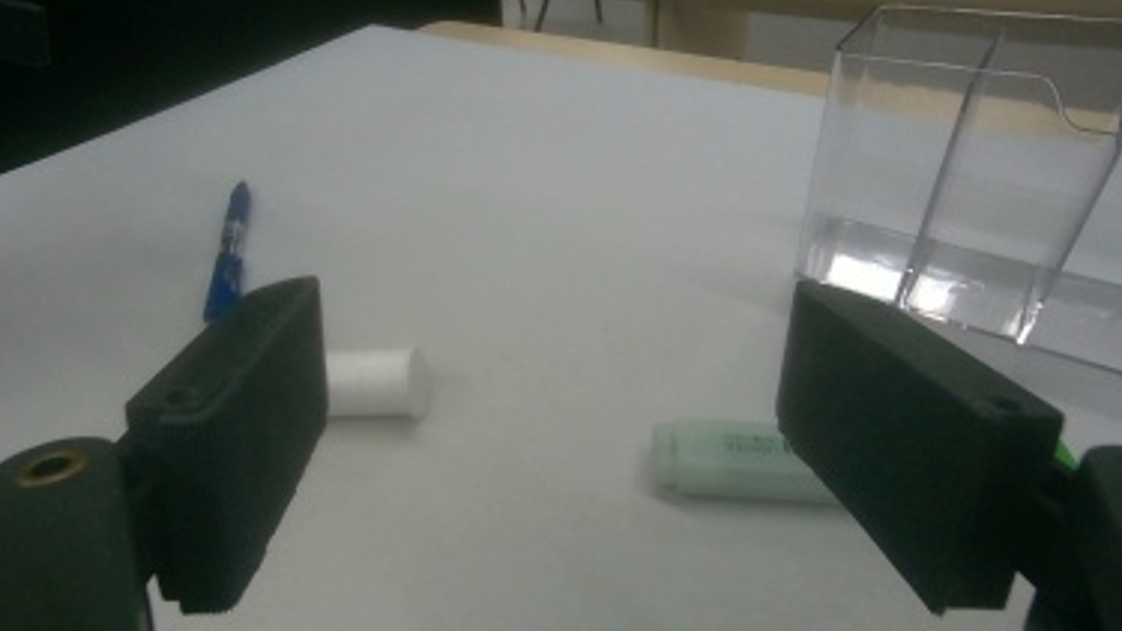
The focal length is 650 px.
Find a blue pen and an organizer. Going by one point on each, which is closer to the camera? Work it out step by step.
Blue pen: pixel (225, 276), depth ≈ 32.2 cm
Organizer: pixel (967, 207), depth ≈ 22.5 cm
Comparison: 22.5 < 32.2
Closer: organizer
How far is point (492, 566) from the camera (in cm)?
19.8
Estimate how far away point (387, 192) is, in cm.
39.2
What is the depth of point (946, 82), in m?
0.210
